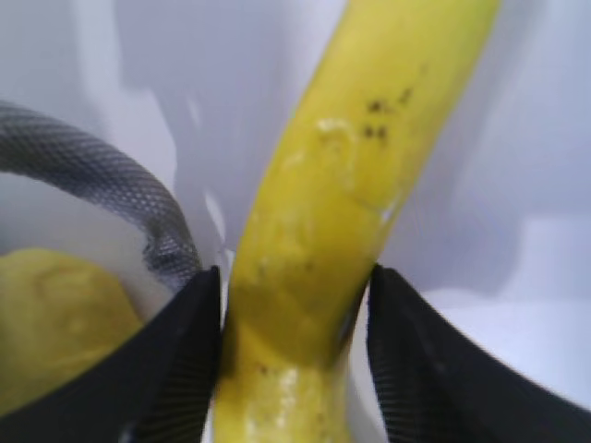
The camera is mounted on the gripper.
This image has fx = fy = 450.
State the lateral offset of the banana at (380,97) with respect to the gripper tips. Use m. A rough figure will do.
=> Approximately 0.02 m to the right.
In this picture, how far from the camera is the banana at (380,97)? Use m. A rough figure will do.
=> About 0.09 m from the camera.
